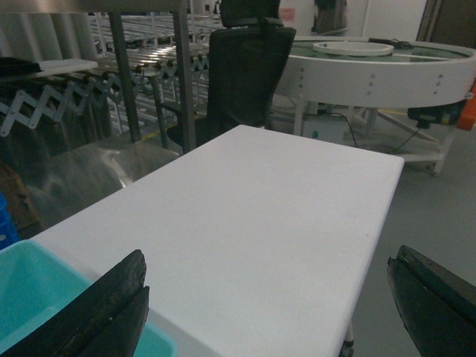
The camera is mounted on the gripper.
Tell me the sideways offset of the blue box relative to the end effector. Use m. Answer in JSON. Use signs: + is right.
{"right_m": -0.242}

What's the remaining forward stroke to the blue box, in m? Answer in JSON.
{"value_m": 0.161}

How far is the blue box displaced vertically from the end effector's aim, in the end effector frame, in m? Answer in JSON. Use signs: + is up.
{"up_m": -0.221}

